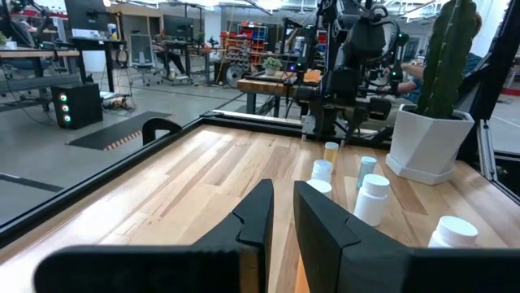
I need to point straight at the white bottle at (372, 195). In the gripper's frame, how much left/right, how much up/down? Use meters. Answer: It's 0.159 m right and 0.150 m down in the gripper's frame.
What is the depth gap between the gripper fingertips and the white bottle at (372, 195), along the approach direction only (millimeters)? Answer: I'd say 258 mm.
